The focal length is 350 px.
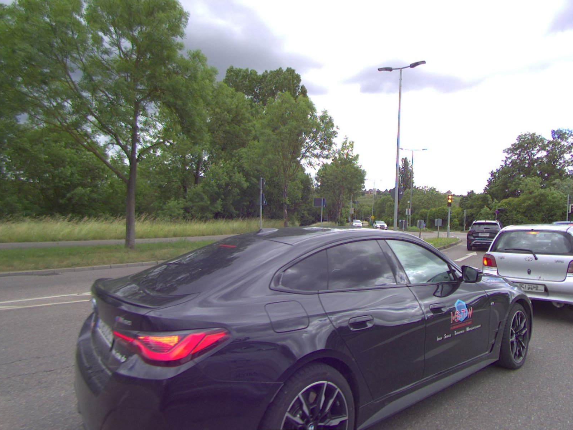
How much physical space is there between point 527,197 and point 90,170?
4907cm

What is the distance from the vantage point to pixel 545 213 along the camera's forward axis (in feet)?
134

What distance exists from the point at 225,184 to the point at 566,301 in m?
31.0

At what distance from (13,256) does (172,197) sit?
21.3 meters

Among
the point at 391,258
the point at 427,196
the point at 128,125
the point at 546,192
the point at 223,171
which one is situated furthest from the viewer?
the point at 427,196

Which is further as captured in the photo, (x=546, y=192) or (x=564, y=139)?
(x=564, y=139)

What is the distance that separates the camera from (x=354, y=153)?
1363 inches

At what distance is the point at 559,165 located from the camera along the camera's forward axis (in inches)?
1815

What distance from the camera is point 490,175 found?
56729 millimetres

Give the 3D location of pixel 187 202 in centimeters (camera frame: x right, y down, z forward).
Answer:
(-910, -113, 3290)

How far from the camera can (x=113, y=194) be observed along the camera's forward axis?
4892 centimetres

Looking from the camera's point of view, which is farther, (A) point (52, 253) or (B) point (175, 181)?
(B) point (175, 181)

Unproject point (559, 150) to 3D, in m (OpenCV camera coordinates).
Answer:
(37.53, -8.55, 46.85)

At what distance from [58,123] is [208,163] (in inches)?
965

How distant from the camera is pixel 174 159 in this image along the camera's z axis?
122 ft

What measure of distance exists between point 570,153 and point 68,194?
60.4m

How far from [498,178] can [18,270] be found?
188 ft

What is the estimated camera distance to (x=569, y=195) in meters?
40.3

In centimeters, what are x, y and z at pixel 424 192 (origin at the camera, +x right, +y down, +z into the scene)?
(3029, -458, 7577)

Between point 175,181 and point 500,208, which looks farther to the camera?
point 500,208

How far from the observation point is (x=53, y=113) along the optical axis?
13.2 meters

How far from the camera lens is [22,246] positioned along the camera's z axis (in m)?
13.0

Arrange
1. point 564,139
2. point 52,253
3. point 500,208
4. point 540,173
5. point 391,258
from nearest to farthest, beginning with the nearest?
1. point 391,258
2. point 52,253
3. point 500,208
4. point 564,139
5. point 540,173
